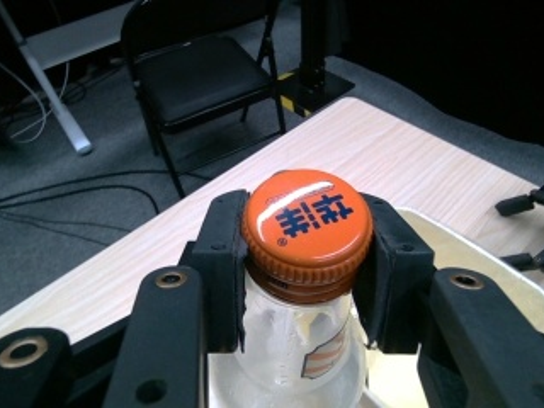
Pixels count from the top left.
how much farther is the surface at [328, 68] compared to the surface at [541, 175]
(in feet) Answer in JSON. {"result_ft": 2.1}
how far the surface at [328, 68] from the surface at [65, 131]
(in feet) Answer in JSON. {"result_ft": 4.4}
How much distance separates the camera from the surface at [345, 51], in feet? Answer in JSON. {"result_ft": 5.8}
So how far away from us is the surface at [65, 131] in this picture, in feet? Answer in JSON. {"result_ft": 5.7}
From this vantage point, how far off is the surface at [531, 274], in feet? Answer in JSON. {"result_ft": 1.5}
